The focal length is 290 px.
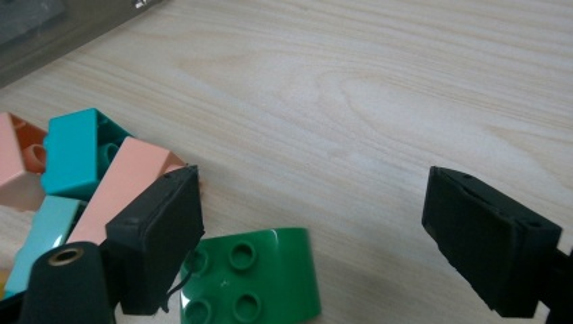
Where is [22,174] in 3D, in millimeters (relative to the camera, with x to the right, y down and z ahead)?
(-98, 5, 108)

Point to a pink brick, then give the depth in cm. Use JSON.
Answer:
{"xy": [125, 185], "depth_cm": 10.2}

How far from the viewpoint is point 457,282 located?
0.112m

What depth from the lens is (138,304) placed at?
0.064 metres

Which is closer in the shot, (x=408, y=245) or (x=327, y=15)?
(x=408, y=245)

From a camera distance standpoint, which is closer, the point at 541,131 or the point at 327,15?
the point at 541,131

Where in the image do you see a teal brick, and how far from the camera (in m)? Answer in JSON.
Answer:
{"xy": [75, 153], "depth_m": 0.108}

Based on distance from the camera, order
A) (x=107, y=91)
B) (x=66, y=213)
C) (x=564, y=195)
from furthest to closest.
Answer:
(x=107, y=91) → (x=564, y=195) → (x=66, y=213)

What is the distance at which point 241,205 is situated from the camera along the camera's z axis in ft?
0.423

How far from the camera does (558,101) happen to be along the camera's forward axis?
135mm

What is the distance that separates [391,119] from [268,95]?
0.199 ft

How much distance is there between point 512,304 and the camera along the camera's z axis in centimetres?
6.1

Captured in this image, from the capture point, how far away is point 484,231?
0.215 ft

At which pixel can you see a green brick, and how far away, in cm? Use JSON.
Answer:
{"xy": [253, 284], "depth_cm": 9.8}

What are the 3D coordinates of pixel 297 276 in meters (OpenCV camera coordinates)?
(0.004, 0.040, 0.103)

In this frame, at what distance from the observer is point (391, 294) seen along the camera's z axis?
0.113 metres

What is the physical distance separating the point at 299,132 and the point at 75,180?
0.299 ft

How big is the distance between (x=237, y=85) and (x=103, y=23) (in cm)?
9.1

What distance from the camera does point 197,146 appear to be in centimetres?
14.0

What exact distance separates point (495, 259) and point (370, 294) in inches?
2.37
